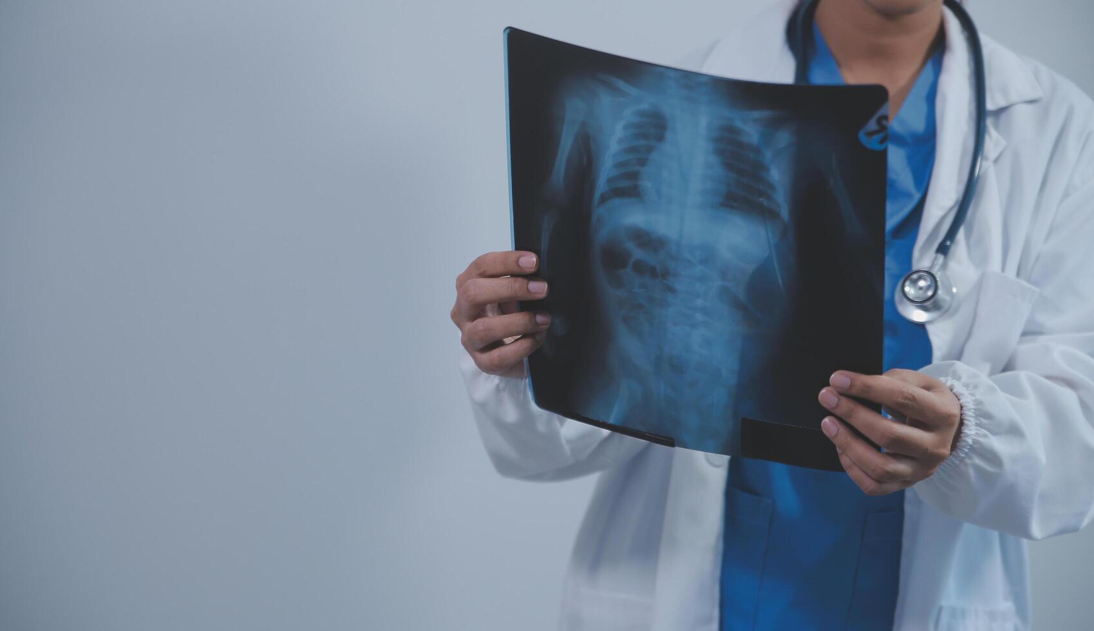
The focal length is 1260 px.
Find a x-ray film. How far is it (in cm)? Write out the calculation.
Pixel: (696, 245)
Endpoints: (512, 29), (837, 468)
Size in pixels = √((837 − 512)² + (468 − 29)²) = 546 px
True size ≈ 39.0 cm
Distance from the camera = focal length × true size ÷ size in pixels = 1260 × 39.0 ÷ 546 = 90.0 cm
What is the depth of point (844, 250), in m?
0.858
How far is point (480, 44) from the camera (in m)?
1.338
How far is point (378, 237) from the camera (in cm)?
132.4
